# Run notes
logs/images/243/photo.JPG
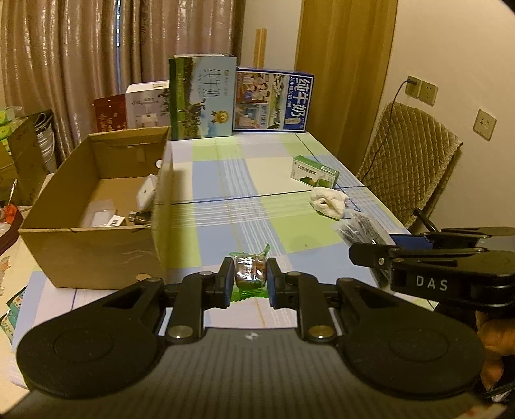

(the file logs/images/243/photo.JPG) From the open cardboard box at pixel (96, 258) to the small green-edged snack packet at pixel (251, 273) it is 249 mm.
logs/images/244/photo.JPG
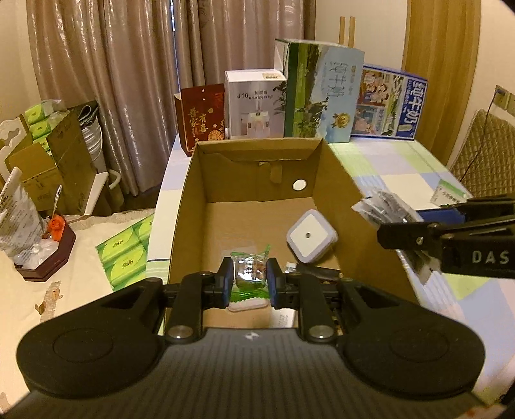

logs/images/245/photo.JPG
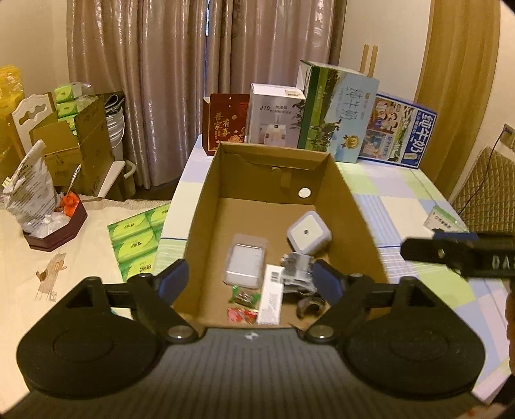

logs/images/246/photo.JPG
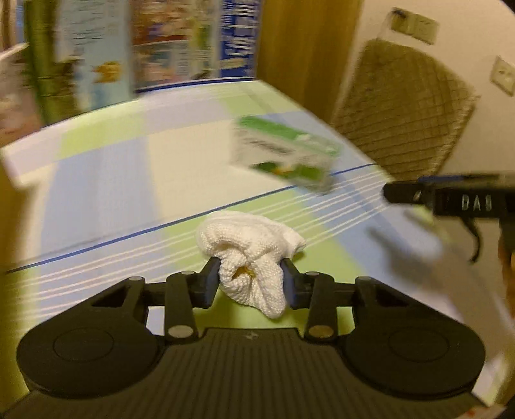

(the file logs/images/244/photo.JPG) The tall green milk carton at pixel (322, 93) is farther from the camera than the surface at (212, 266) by 187 mm.
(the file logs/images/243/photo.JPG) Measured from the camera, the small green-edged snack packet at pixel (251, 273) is 127 mm away.
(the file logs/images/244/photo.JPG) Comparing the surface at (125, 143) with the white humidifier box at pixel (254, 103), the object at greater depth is the surface at (125, 143).
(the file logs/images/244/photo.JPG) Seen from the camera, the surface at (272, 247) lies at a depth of 376 mm.
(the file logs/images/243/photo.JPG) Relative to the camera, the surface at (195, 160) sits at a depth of 654 mm.
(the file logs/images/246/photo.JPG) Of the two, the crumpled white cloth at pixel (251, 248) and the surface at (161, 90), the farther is the surface at (161, 90).
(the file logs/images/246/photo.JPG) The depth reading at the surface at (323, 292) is 84 mm.
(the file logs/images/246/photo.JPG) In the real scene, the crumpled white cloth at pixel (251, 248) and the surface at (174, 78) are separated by 469 mm, point to point.
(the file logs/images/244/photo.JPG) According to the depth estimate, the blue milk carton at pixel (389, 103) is 597 mm from the camera.
